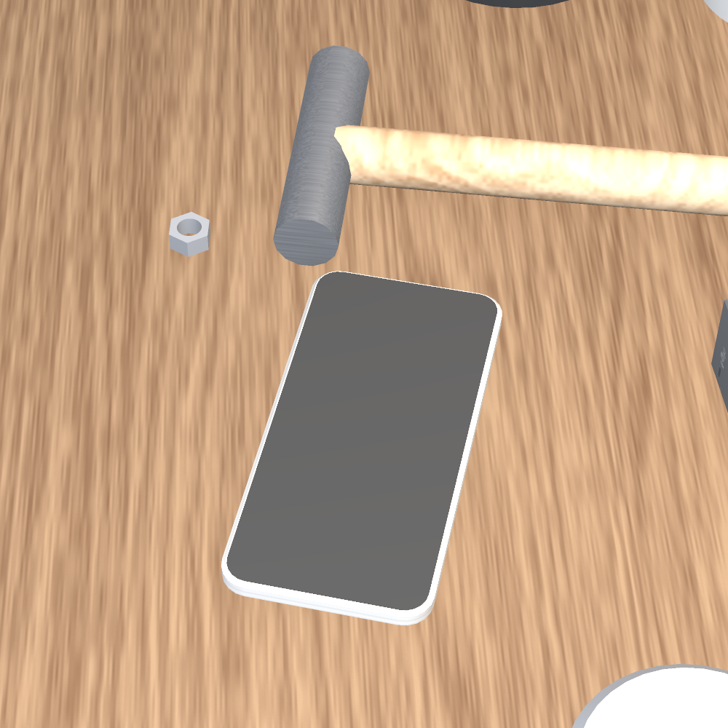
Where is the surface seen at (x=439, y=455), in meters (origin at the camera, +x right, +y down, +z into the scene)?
(0.028, 0.034, 0.751)

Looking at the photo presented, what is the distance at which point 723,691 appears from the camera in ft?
2.137

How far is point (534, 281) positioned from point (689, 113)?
12.8cm

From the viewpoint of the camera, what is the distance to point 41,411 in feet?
2.541

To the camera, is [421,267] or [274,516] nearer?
[274,516]

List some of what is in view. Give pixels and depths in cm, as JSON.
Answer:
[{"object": "nut", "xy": [186, 227], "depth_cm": 83.7}, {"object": "phone", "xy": [365, 450], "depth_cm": 75.2}]

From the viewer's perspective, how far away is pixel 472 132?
883 mm

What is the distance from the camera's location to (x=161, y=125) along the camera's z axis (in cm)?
88.5

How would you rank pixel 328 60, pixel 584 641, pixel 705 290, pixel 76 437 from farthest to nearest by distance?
pixel 328 60 → pixel 705 290 → pixel 76 437 → pixel 584 641

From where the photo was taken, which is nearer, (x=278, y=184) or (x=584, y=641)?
(x=584, y=641)

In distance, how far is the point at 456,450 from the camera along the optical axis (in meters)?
0.752

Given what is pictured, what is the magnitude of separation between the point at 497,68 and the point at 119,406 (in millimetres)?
256

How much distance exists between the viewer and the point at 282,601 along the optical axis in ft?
2.339

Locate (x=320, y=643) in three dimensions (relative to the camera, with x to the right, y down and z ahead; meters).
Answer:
(-0.015, 0.098, 0.705)

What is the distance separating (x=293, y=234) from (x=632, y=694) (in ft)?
0.846

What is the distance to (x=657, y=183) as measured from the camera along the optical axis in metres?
0.832

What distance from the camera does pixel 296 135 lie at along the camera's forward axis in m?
0.852

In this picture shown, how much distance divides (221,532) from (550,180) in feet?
0.704
